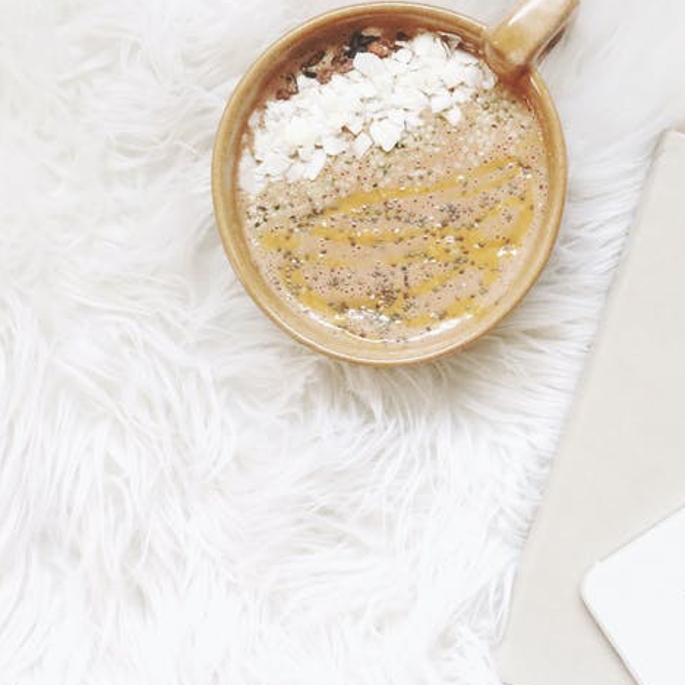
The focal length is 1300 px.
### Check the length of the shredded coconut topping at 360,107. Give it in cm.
9.1 centimeters.

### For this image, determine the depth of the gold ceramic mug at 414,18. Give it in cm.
44.8 centimeters.

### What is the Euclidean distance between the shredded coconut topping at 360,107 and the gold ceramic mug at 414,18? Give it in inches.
1.4 inches.

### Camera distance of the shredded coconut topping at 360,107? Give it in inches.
17.9 inches.

